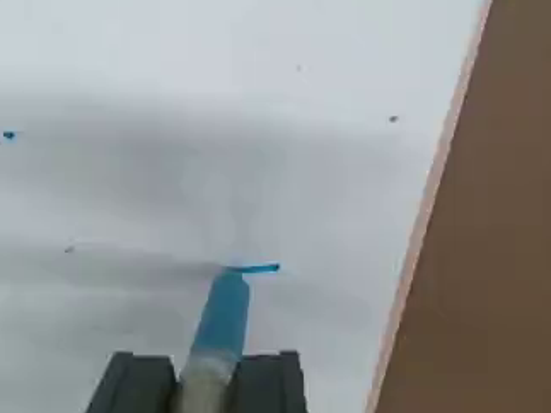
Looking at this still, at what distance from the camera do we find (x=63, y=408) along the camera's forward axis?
0.29 m

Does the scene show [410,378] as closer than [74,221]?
No

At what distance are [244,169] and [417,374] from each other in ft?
0.42

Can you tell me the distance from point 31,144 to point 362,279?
0.15 m

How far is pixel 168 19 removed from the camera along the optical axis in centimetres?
24.7

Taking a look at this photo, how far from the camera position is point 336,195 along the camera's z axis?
276mm

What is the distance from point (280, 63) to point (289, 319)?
111 millimetres

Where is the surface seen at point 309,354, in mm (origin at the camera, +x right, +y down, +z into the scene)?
(15, 65, 297)

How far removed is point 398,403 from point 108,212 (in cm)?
16.0

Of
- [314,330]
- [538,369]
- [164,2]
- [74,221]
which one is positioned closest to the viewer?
[164,2]

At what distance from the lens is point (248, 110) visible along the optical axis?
10.29 inches

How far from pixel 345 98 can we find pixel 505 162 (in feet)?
0.25

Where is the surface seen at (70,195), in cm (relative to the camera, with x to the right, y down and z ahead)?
(-8.3, -0.5, 26.3)

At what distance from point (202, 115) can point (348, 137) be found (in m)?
0.06

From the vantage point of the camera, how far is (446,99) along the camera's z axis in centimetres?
27.0

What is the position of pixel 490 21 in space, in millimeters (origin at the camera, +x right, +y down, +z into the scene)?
(86, -74, 264)

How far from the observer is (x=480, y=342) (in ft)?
1.01

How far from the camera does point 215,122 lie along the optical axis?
0.857 feet

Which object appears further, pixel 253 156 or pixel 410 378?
pixel 410 378

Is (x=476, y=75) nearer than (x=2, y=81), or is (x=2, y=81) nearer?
(x=2, y=81)

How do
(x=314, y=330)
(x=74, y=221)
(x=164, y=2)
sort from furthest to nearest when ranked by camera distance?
(x=314, y=330)
(x=74, y=221)
(x=164, y=2)

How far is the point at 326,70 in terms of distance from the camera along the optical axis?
260 mm

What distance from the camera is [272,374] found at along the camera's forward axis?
5.33 inches
